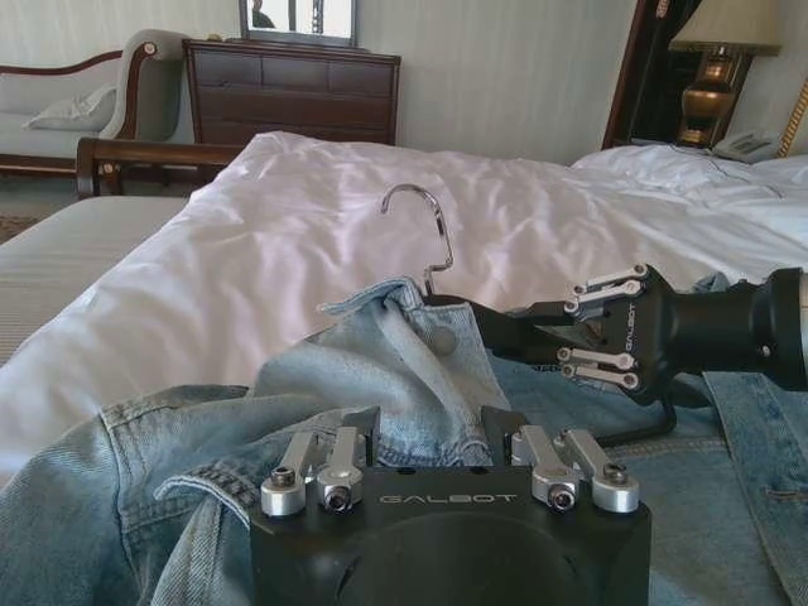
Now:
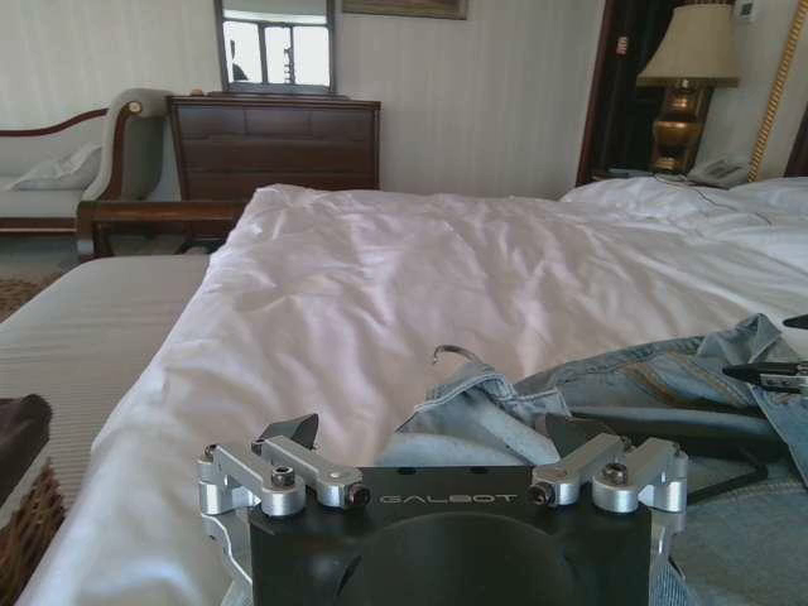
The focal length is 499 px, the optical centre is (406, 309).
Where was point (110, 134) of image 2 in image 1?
[124, 75]
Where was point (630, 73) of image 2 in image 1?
[666, 37]
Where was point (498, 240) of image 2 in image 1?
[488, 196]
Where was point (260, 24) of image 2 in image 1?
out of view
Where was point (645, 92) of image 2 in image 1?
[685, 61]
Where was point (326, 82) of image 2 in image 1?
[348, 34]
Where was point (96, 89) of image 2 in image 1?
[115, 29]
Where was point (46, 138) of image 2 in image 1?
[64, 78]
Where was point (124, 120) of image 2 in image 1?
[139, 62]
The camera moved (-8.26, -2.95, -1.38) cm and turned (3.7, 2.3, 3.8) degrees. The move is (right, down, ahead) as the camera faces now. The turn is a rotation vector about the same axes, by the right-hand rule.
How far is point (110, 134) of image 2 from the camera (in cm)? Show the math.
Match in image 1: (124, 75)
Lens distortion: small
Corrected for the turn = (124, 75) rotated by (-3.7, -2.3, -3.8) degrees = (91, 128)
Parallax in x = 91 - 110 = -19 px
Pixels from centre = 91 - 406 = -315 px
Depth = (focal length * move right - pixels from centre * move ahead) / parallax = (499 * (-8.26) - (-315) * (-1.38)) / (-19) = (-4121.74 - 434.7) / (-19) = -4556.44 / (-19) = 239.8 cm
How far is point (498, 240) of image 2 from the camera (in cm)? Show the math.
Match in image 1: (488, 196)
Lens distortion: small
Corrected for the turn = (488, 196) rotated by (-3.7, -2.3, -3.8) degrees = (460, 226)
Parallax in x = 460 - 498 = -38 px
Pixels from centre = 460 - 406 = 54 px
Depth = (focal length * move right - pixels from centre * move ahead) / parallax = (499 * (-8.26) - 54 * (-1.38)) / (-38) = (-4121.74 - (-74.52)) / (-38) = -4047.22 / (-38) = 106.5 cm
